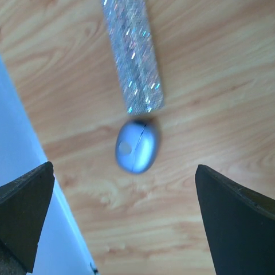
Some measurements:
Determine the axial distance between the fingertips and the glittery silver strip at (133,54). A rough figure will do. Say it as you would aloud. thirteen centimetres
